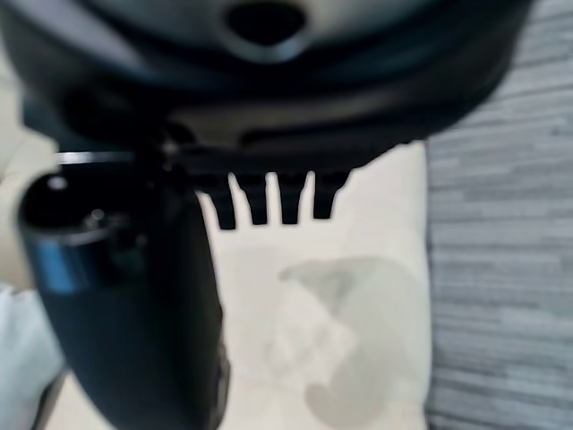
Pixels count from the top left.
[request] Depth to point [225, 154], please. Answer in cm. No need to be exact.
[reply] ~7 centimetres
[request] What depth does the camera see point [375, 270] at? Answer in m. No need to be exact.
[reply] ~0.25 metres
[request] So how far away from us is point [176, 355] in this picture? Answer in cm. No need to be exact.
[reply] ~8 centimetres
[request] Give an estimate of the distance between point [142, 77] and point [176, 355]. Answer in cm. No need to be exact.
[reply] ~7 centimetres
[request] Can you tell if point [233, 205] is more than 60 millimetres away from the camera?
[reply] yes
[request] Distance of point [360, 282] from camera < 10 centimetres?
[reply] no
